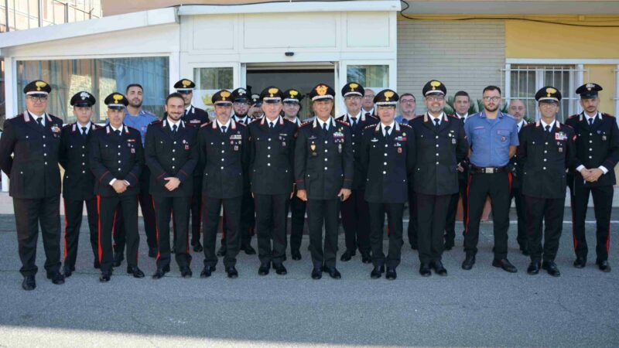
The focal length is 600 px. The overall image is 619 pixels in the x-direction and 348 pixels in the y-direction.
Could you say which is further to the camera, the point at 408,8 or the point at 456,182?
the point at 408,8

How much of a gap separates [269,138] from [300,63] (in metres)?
3.86

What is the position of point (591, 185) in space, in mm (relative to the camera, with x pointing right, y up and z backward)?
(2957, -118, -6266)

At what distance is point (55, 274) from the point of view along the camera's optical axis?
229 inches

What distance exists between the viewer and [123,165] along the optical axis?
5.95 meters

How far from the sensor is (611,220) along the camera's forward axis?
9219 millimetres

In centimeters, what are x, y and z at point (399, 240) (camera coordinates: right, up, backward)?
(91, -67, -602)

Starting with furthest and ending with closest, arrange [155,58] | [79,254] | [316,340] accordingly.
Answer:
[155,58] → [79,254] → [316,340]

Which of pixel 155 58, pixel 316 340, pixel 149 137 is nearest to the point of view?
pixel 316 340

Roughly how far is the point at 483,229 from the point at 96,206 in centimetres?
530

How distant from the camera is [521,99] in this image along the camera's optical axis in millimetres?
11000

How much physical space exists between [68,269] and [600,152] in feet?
18.4

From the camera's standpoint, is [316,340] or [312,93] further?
[312,93]

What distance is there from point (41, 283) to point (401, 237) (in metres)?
3.55

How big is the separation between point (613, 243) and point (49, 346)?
6609 mm

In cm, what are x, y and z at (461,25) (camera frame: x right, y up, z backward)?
(278, 271, -1093)

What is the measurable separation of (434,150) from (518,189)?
165 cm

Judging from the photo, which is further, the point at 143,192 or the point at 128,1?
the point at 128,1

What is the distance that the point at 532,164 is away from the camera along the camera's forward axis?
6.20 metres

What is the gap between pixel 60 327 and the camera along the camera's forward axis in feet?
14.9

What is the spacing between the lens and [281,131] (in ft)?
20.0

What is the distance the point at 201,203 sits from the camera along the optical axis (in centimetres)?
717

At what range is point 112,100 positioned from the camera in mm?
6066
